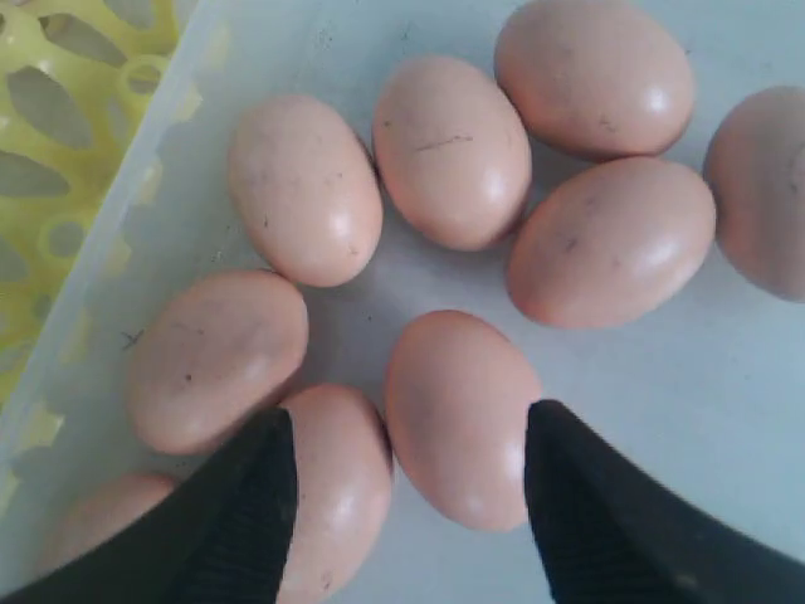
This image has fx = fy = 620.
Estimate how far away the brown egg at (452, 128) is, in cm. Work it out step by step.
True size: about 5.4 cm
Edges: (452, 58), (452, 247)
Size in the image = 247 - 58 = 189 px
Distance = focal length * true size / size in the image = 620 * 5.4 / 189 = 17.7 cm
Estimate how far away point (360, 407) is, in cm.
16.8
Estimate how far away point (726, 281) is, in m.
0.20
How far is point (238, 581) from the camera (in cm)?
8.5
